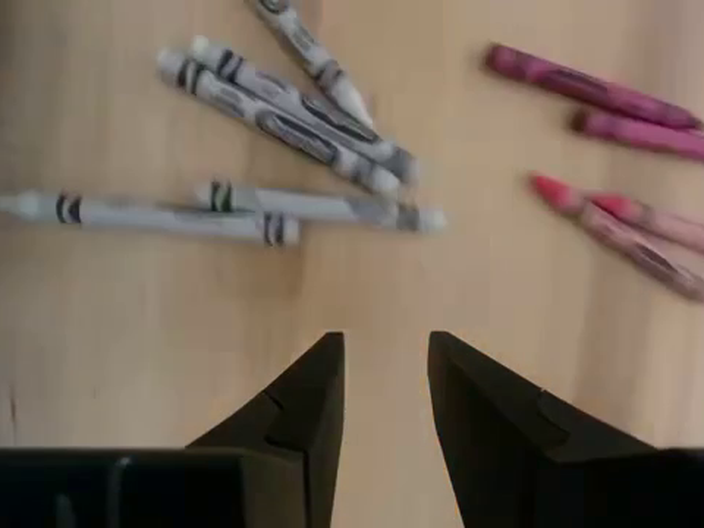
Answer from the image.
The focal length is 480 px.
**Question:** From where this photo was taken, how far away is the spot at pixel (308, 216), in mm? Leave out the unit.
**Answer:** 152

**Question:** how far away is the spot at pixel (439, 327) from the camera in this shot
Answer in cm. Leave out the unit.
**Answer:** 16.8

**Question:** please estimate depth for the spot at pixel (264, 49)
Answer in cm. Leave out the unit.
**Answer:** 15.1

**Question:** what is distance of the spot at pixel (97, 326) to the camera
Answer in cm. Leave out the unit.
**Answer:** 14.6

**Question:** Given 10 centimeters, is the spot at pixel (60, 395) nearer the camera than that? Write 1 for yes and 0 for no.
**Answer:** 0

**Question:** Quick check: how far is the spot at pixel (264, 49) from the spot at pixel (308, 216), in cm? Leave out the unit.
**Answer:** 5.5

